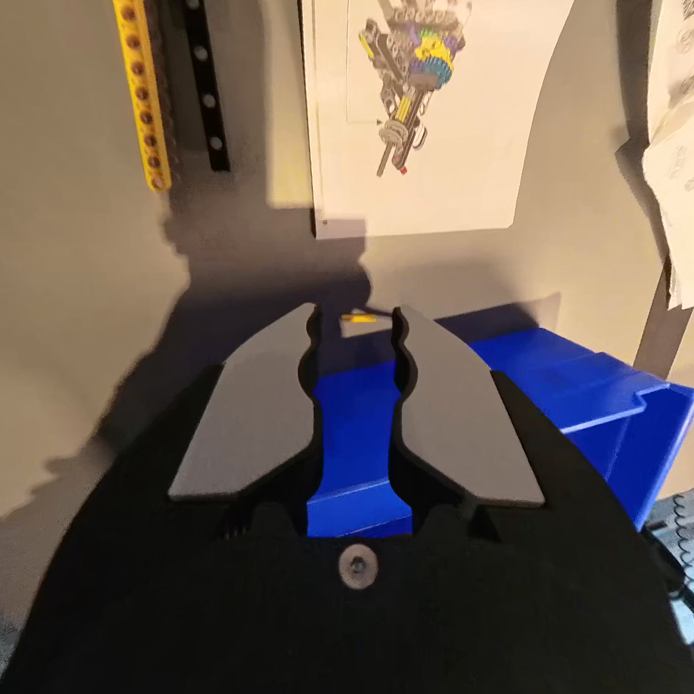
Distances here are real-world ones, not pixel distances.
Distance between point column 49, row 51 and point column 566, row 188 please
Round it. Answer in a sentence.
Point column 566, row 188 lies at a distance from point column 49, row 51 of about 27cm.
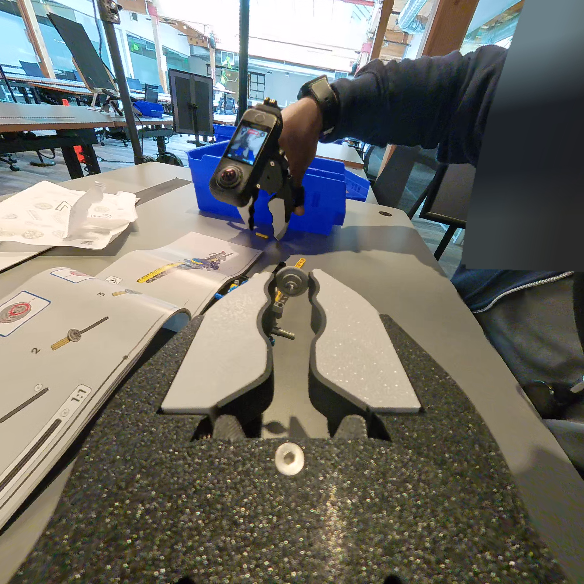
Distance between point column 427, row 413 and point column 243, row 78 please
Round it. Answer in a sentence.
Point column 243, row 78 lies at a distance from point column 427, row 413 of about 171cm.
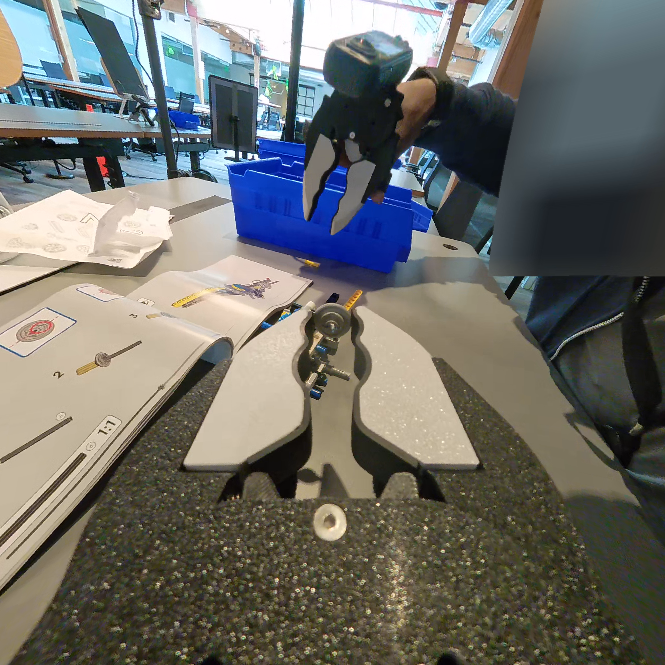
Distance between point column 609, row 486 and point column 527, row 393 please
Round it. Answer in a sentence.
Point column 527, row 393 lies at a distance from point column 609, row 486 of about 9cm.
